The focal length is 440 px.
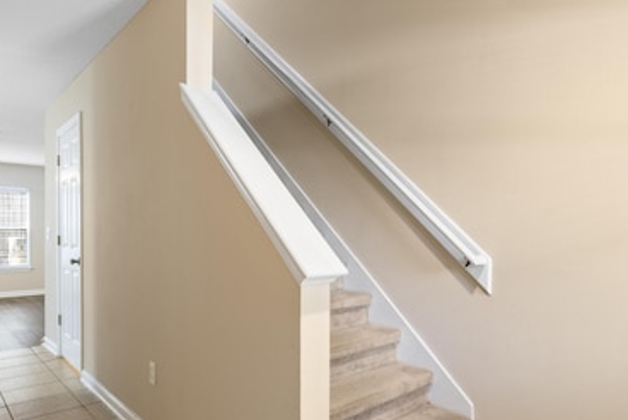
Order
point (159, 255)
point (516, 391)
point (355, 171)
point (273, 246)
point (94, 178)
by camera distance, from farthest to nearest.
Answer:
point (94, 178) → point (355, 171) → point (159, 255) → point (516, 391) → point (273, 246)

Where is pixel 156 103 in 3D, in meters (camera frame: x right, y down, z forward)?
(-0.79, -0.54, 2.43)

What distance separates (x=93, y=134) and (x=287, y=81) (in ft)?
4.64

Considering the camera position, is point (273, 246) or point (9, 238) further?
point (9, 238)

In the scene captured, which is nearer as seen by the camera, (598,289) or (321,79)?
(598,289)

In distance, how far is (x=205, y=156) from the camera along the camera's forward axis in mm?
1969

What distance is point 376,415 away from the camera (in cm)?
201

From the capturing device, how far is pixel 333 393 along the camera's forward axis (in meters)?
2.01

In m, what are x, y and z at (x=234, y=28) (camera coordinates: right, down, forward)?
(-0.65, -1.57, 4.04)

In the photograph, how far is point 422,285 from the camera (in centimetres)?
233

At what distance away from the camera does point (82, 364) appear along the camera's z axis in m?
3.51

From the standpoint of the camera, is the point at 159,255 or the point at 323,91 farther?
the point at 323,91

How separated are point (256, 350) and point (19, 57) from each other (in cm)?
297

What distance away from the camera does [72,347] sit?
12.5ft

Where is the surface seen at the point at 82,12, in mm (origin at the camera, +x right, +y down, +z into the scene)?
(-1255, -1088, 2707)

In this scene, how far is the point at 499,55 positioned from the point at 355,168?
109cm

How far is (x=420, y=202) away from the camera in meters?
2.28

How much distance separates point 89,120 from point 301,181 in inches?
62.1

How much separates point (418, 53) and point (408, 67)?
0.31 feet

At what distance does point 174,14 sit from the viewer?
2.29 metres

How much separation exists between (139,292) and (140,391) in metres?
0.55

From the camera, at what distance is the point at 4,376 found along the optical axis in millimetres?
3700

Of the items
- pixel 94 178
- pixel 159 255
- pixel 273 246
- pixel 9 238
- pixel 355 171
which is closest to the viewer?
pixel 273 246
